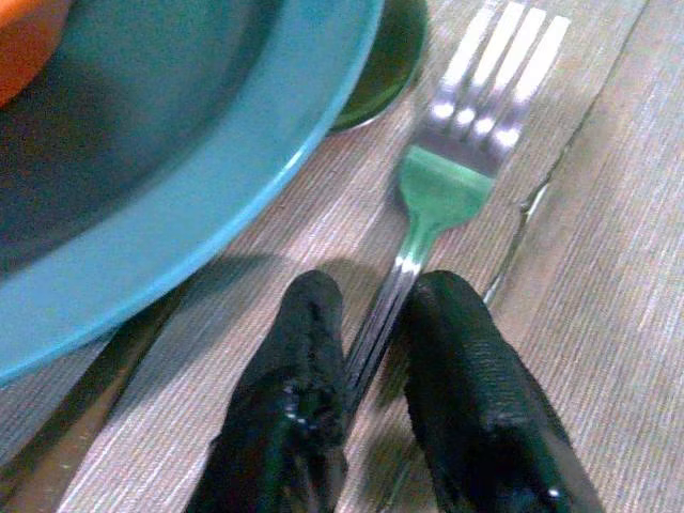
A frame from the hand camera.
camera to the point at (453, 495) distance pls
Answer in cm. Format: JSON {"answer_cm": 6.3}
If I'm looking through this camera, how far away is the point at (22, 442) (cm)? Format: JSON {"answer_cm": 9.3}
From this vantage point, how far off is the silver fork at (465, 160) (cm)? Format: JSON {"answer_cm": 11.1}
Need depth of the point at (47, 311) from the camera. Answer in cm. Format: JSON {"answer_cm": 7.3}
